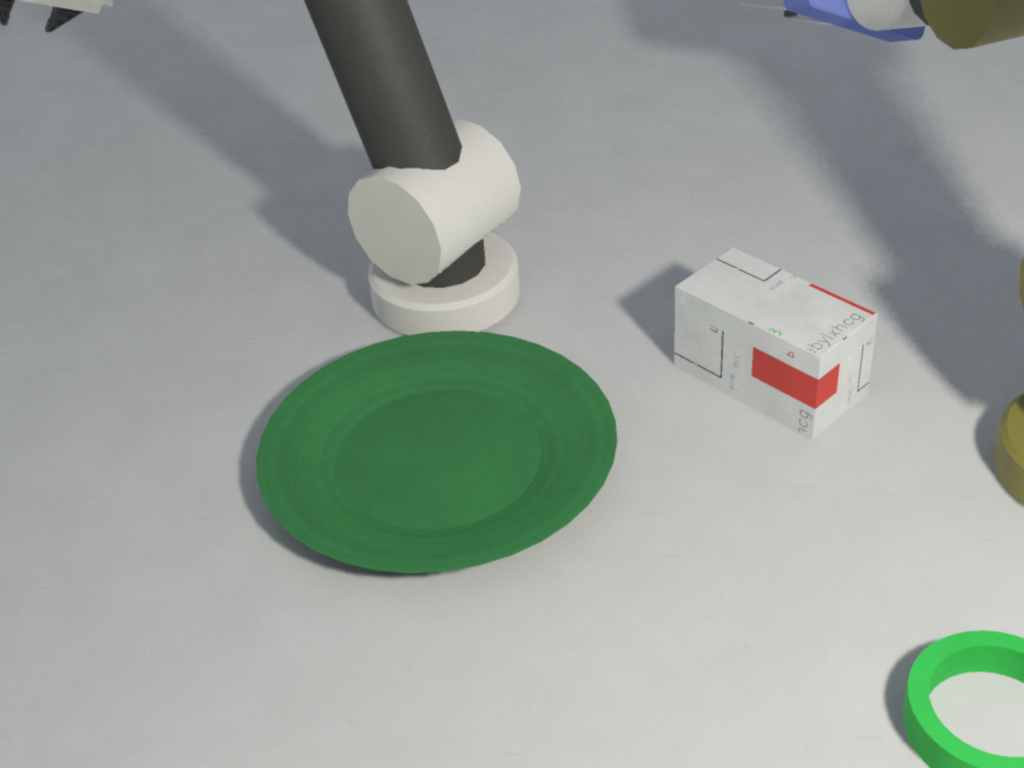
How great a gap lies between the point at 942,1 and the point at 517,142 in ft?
1.583

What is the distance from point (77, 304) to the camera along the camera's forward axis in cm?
115.8

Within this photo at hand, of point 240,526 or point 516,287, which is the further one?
point 516,287

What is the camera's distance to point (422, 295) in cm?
107.4

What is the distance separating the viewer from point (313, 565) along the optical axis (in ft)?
2.958

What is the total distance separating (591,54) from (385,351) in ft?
1.836

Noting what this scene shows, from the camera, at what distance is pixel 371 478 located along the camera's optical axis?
95.8cm

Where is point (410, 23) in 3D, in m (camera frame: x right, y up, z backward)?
(-0.075, 0.265, -0.996)

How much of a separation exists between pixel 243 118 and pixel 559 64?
13.31 inches

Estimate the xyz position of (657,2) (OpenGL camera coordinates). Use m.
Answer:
(0.167, 0.437, -1.554)

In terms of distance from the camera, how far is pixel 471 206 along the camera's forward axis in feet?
3.399

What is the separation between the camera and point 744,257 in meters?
1.014

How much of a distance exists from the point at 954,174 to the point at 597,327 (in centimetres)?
38.8

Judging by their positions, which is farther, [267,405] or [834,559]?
[267,405]

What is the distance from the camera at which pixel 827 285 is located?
110.7 centimetres

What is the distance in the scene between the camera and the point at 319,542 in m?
0.892

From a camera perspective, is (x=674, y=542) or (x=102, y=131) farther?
(x=102, y=131)
